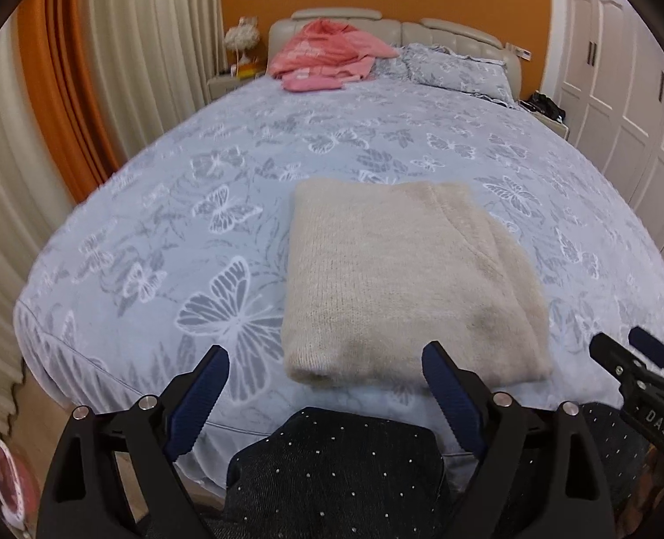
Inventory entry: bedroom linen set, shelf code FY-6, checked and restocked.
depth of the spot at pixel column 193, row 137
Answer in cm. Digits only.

61.0

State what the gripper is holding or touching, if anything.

The grippers don't appear to be holding anything; their jaws are open.

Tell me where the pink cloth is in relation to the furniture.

On the bed, near the headboard

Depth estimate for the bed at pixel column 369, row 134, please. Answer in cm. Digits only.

57.8

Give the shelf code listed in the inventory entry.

The shelf code listed is FY-6.

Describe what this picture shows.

Two open black grippers face a bed with a butterfly-patterned sheet, on which lie a folded beige knit item and a crumpled pink cloth, with curtains on the left and white cabinet doors on the right.

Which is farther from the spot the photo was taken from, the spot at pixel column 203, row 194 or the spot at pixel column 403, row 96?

spot at pixel column 403, row 96

